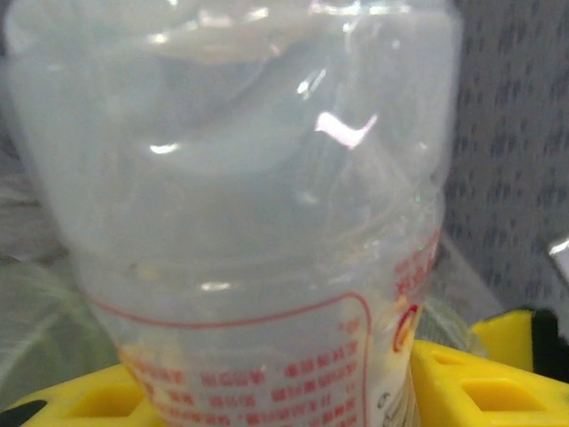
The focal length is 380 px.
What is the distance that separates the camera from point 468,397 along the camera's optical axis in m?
0.062

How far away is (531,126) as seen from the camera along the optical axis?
600 mm

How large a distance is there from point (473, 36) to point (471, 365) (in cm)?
72.5

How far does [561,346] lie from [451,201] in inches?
21.37

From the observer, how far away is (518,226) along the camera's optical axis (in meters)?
0.656

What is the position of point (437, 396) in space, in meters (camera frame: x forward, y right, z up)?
(0.065, 0.027, -0.032)

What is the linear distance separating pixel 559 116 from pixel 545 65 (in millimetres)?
82

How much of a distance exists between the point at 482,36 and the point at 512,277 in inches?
17.00

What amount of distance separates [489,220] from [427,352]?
0.717m

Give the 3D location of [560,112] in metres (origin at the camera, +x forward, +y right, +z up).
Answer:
(0.562, 0.423, 0.155)

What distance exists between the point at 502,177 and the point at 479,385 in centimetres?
69.7

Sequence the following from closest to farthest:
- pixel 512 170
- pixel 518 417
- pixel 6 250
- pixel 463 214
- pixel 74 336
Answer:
pixel 518 417 → pixel 74 336 → pixel 6 250 → pixel 512 170 → pixel 463 214

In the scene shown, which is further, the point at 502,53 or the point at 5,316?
the point at 502,53

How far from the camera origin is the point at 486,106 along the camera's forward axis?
65.5cm

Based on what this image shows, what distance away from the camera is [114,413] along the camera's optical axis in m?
0.071

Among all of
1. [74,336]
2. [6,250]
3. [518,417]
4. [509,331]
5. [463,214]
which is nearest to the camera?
[518,417]

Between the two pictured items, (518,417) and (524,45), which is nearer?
(518,417)

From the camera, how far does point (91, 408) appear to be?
68 mm

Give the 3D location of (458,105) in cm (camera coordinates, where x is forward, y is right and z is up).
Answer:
(69.8, 32.5, 20.2)

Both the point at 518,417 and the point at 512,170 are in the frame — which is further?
the point at 512,170

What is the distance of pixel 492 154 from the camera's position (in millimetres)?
665

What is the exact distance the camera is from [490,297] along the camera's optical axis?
676 mm

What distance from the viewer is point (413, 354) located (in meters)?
0.079
